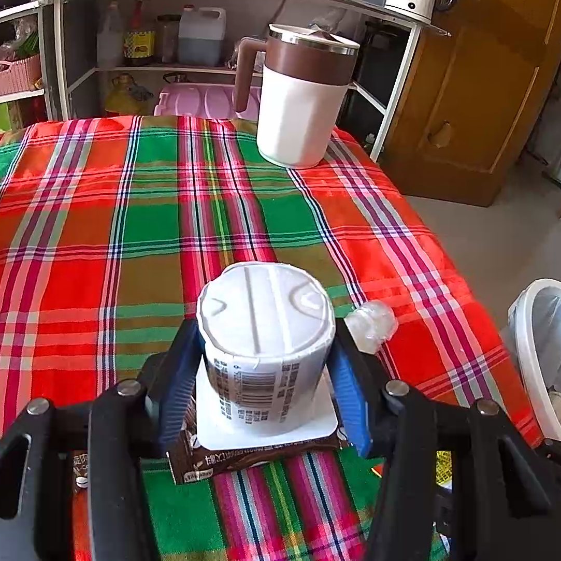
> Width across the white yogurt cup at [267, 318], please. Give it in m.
About 0.041 meters
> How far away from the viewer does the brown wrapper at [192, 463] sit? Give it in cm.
About 11.5 centimeters
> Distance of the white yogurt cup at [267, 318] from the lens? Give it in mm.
About 99 millimeters
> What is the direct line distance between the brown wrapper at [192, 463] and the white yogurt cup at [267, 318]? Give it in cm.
About 8.2 centimeters
